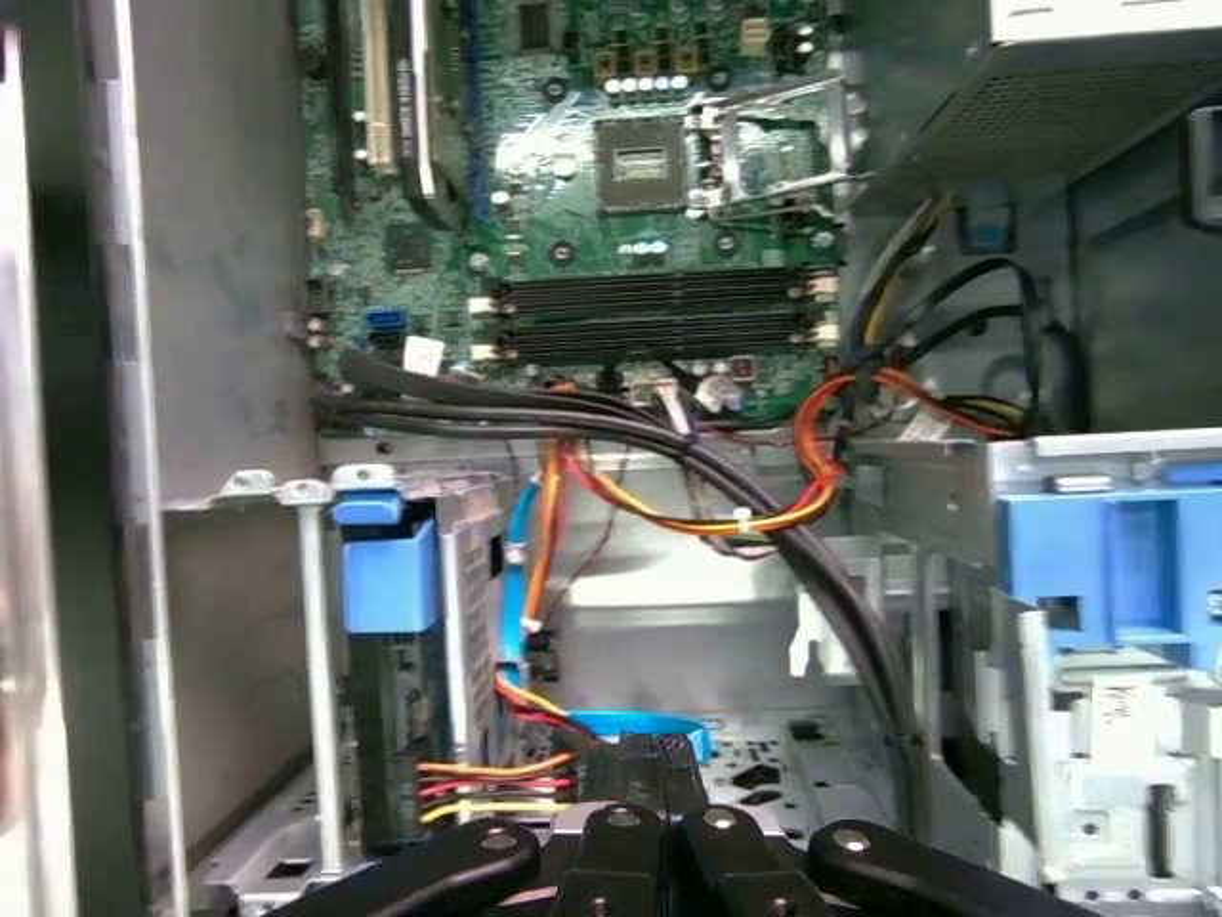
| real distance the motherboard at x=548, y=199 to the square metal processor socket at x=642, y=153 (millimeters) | 47 |
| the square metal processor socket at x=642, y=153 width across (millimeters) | 39 |
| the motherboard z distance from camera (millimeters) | 346 |
